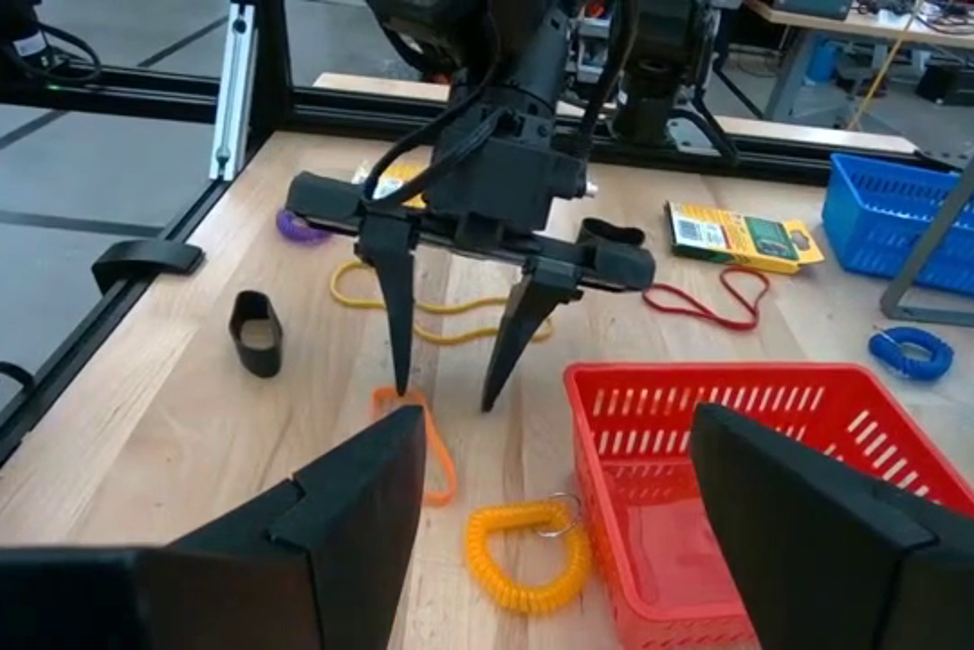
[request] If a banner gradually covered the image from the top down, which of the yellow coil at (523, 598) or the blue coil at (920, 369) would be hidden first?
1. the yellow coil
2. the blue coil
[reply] 2
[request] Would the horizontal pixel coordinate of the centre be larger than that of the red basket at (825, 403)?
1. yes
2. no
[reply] 2
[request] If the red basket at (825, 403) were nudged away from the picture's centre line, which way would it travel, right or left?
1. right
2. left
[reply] 1
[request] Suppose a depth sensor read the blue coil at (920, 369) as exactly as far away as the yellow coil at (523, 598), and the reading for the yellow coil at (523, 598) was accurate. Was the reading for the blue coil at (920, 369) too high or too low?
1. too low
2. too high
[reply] 1
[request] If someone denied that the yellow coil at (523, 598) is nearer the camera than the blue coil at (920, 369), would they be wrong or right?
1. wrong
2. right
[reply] 1
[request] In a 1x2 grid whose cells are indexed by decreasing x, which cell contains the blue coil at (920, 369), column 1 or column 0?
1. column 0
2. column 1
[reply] 1
